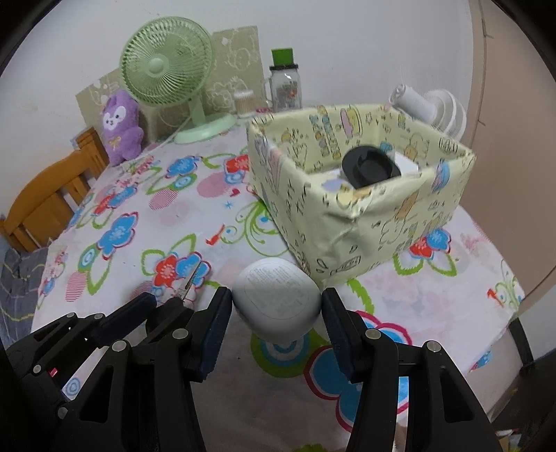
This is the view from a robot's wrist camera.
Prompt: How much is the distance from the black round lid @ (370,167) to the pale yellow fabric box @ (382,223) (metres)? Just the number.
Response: 0.106

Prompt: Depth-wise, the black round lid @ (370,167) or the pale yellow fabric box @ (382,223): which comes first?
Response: pale yellow fabric box

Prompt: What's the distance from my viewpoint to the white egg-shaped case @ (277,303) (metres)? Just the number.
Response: 0.109

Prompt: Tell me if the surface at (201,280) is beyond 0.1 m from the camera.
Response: yes

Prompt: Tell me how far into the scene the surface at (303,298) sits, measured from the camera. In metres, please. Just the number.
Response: 0.110

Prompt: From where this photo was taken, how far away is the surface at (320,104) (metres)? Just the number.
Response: 0.555

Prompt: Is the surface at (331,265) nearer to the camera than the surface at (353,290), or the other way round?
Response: surface at (331,265)

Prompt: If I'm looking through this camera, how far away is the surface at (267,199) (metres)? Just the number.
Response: 0.211

